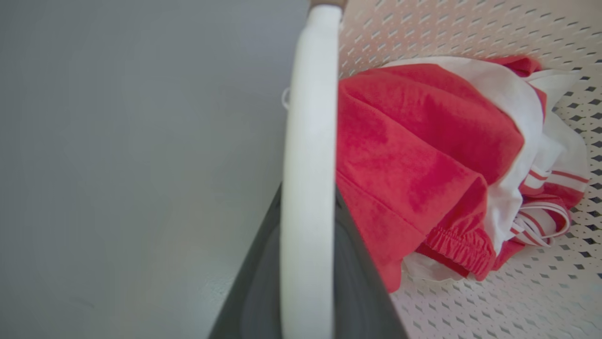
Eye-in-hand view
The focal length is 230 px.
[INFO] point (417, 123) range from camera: 0.148 m
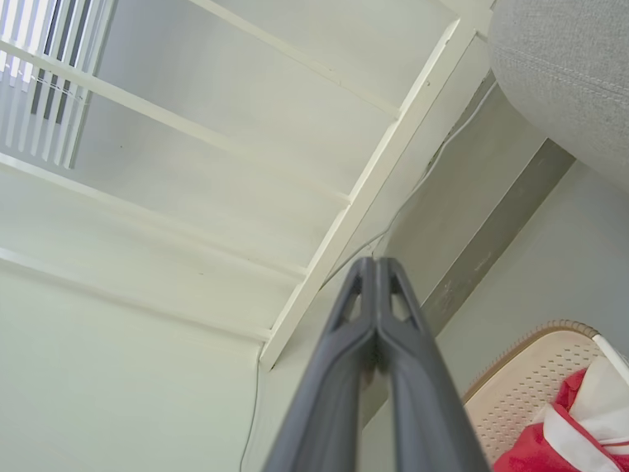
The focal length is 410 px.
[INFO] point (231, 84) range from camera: 0.934 m
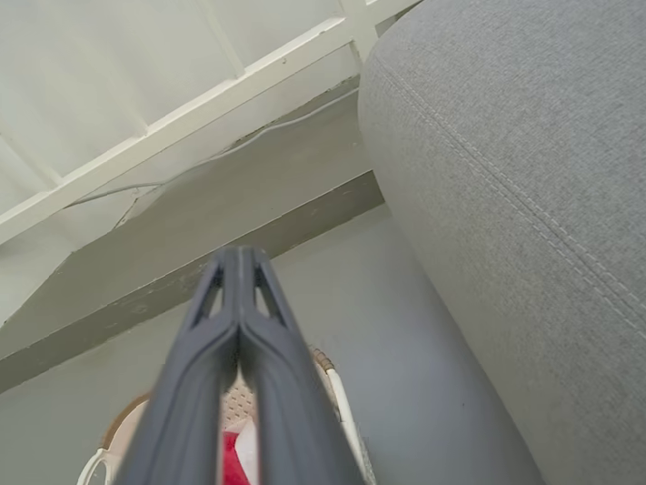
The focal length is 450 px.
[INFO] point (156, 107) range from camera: 0.937 m
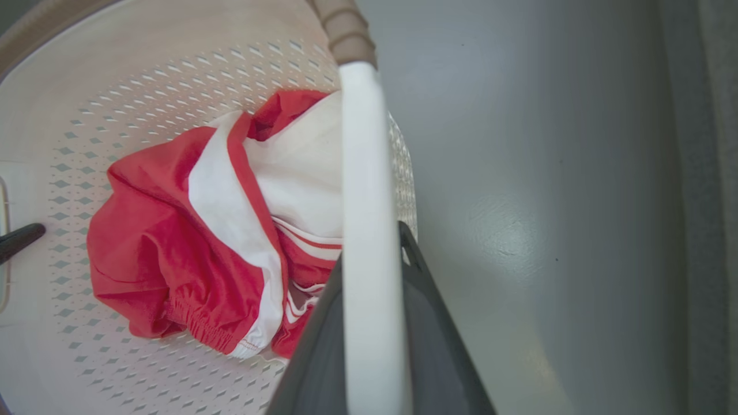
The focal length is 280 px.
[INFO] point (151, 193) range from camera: 0.176 m
